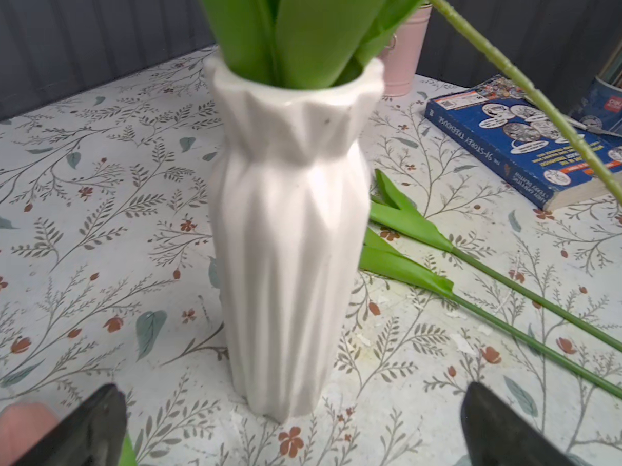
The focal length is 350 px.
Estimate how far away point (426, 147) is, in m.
0.416
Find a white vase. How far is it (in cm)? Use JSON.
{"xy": [287, 243], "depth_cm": 10.6}
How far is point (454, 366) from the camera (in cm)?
22.5
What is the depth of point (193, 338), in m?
0.230
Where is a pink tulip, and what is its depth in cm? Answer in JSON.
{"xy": [19, 434], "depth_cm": 16.2}
